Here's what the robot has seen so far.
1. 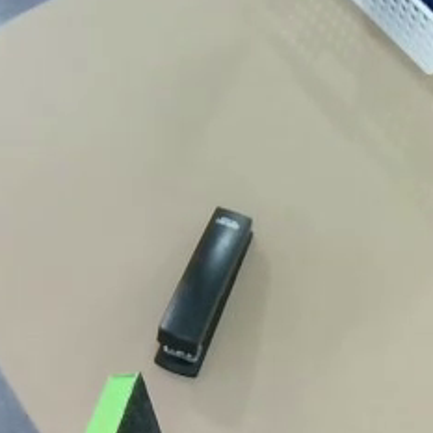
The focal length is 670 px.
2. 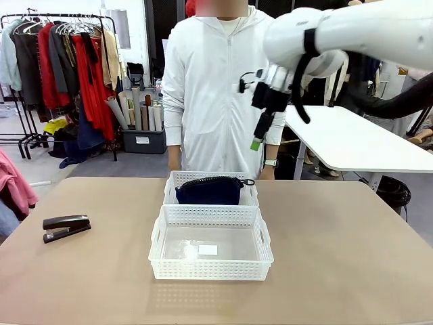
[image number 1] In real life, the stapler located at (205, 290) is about 12.1 centimeters long.
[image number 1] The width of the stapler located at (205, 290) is 3.4 centimeters.
